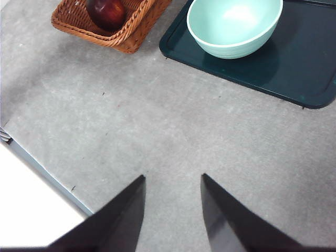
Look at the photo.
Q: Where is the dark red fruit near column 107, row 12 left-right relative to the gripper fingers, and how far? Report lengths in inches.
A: left: 4.3 in
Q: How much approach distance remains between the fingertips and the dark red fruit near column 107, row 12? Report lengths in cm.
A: 34.7 cm
